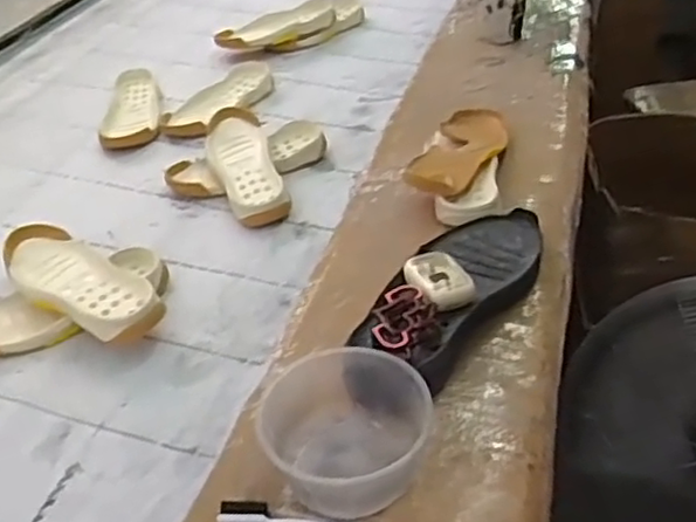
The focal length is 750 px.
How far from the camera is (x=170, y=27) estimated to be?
160.1 cm

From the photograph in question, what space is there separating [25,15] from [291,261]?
1.081 meters

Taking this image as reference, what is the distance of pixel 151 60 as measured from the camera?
57.51 inches

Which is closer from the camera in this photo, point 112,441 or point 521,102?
point 112,441

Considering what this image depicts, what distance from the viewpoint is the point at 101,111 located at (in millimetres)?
1245

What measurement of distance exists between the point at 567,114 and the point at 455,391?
0.599 m

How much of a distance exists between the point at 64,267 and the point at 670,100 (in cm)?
155.9

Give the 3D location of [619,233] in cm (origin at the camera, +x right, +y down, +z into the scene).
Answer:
(46.5, -4.7, 126.2)

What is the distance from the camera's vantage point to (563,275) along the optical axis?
0.824m

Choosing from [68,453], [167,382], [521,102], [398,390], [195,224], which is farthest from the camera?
[521,102]

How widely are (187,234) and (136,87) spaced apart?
0.417m

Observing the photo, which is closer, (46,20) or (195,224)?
(195,224)

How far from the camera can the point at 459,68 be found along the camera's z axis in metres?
1.229

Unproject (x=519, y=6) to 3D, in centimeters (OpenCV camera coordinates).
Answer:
(29.7, -43.8, 127.3)

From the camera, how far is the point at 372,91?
1271mm

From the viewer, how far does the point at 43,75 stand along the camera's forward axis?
1423 mm

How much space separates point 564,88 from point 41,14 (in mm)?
1144

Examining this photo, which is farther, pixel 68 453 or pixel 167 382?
pixel 167 382

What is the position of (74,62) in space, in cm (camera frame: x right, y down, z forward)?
(-53.3, -38.6, 146.4)

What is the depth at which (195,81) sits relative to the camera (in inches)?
53.38

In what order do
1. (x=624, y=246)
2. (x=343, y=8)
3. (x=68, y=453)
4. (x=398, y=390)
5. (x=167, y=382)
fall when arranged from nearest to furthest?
1. (x=398, y=390)
2. (x=68, y=453)
3. (x=167, y=382)
4. (x=624, y=246)
5. (x=343, y=8)

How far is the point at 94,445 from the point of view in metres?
0.711

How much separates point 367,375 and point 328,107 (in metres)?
0.719
